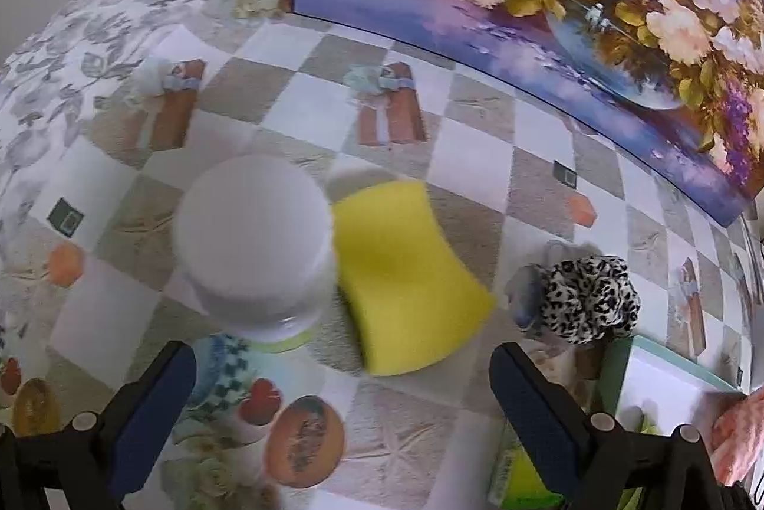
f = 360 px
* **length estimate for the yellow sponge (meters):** 0.100
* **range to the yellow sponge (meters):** 0.179
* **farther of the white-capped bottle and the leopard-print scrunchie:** leopard-print scrunchie
